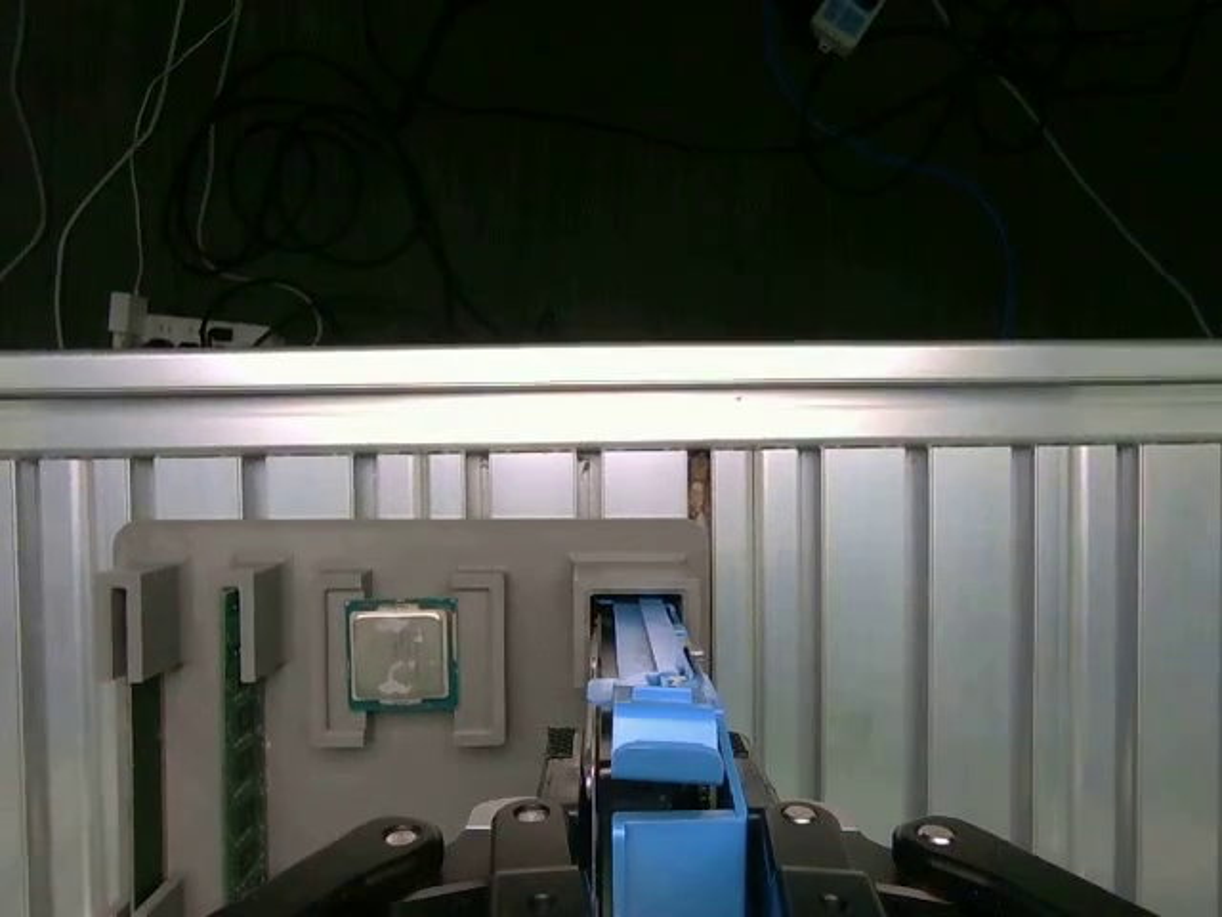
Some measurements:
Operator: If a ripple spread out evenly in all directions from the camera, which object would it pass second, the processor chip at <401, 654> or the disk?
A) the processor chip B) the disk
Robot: A
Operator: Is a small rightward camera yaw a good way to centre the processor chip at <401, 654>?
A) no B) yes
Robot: A
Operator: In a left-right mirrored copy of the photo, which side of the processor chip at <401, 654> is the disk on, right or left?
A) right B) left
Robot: B
